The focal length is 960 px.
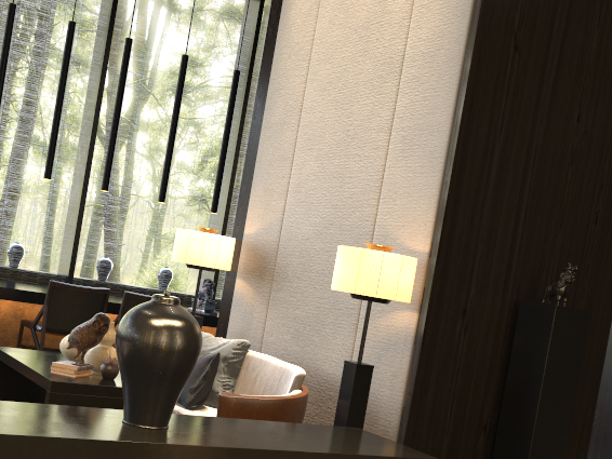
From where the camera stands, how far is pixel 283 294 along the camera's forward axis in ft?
18.5

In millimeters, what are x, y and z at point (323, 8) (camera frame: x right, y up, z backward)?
(106, 1306, -5815)

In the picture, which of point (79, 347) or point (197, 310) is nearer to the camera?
point (79, 347)

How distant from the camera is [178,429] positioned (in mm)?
3435

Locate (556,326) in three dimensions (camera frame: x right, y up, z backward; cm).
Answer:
(118, -46, -449)

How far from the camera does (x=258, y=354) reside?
526 cm

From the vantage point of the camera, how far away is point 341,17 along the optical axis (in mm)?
5626

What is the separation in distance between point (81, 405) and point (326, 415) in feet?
4.67

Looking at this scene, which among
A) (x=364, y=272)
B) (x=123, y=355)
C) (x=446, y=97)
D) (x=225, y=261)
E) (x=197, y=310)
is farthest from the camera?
(x=197, y=310)

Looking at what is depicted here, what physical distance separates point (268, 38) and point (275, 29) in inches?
2.8

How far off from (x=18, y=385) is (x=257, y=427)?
181cm

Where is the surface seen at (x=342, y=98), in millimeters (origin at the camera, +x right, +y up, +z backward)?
(204, 729, -5464)

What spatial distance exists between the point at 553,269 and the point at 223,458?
7.59ft

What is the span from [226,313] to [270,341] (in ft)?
2.07

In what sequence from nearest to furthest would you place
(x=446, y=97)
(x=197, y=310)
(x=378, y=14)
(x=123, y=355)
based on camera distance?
(x=123, y=355)
(x=446, y=97)
(x=378, y=14)
(x=197, y=310)

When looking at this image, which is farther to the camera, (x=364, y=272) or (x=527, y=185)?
(x=527, y=185)

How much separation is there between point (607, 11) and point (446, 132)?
3.68ft

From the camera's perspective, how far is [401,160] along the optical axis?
192 inches

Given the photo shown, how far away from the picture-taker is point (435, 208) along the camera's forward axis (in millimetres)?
4587

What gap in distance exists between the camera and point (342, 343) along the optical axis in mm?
5038

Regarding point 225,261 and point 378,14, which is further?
point 225,261

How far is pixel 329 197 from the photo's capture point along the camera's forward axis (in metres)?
5.40

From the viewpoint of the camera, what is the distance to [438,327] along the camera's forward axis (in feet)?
14.7
